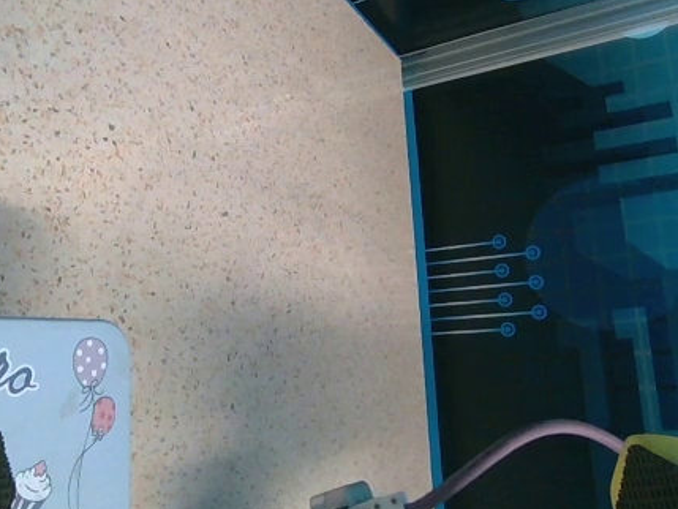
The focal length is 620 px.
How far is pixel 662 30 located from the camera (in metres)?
0.742

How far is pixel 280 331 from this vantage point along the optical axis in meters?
0.467

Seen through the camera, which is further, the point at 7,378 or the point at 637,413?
the point at 637,413

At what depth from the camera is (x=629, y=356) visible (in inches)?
28.31

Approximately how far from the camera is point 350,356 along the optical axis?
22.52 inches

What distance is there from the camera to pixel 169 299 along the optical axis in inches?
14.14

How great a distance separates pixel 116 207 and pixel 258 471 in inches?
8.13

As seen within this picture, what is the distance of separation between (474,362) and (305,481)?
0.376 meters

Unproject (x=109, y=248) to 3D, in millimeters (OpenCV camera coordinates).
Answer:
(-122, -3, 321)

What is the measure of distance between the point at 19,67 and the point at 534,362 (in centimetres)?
65.5

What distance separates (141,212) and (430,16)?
0.545m

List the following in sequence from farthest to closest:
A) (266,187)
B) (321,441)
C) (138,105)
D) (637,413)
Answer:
(637,413) > (321,441) > (266,187) > (138,105)

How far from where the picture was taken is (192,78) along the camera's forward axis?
40.2cm

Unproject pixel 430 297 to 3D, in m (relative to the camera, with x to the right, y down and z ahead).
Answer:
(0.120, 0.057, 0.826)

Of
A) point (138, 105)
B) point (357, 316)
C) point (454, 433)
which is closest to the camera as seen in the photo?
point (138, 105)

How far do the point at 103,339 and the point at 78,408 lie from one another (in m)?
0.025

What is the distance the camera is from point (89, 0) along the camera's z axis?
326 mm

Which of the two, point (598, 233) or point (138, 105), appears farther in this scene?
point (598, 233)

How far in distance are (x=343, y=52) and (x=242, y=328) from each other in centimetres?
35.0

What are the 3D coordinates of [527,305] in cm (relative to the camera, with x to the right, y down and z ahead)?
(23.0, 6.3, 77.4)

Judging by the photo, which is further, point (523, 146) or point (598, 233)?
point (523, 146)

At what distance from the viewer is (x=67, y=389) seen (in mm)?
198

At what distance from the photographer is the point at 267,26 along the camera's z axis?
505mm
